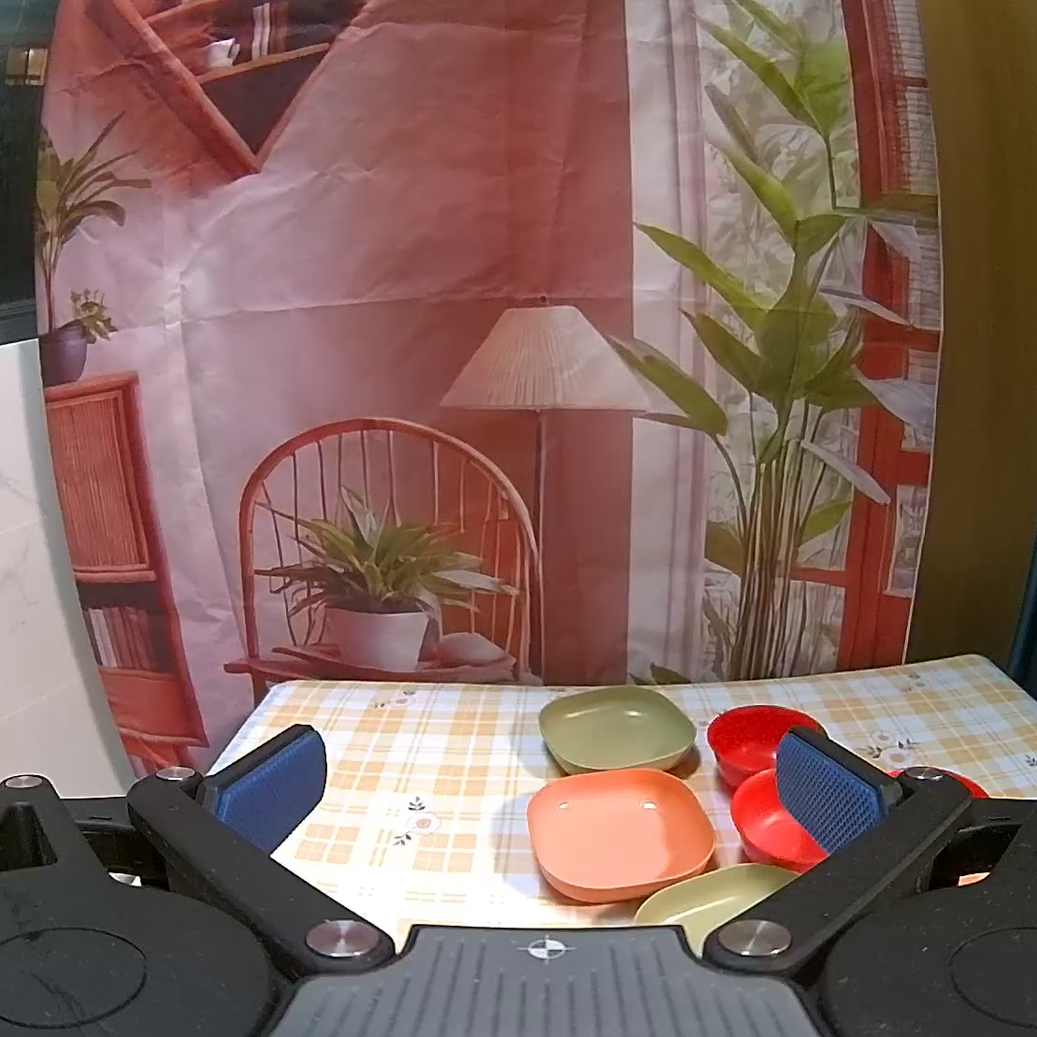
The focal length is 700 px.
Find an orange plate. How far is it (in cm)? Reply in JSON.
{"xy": [611, 835], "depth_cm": 57.8}
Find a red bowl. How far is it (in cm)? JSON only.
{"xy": [746, 734], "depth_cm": 67.0}
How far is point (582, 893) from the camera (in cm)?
49.0
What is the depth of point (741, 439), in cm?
81.6
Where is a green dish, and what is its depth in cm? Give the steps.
Pixel: (611, 726)
Edge pixels: (542, 732), (694, 725)
Span in the image = sqrt((694 - 542)^2 + (732 - 725)^2) = 152 px
Physical span ≈ 15.9 cm
Distance = focal length * physical span / span in the image = 700 * 15.9 / 152 = 73.2 cm
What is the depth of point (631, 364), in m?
0.795
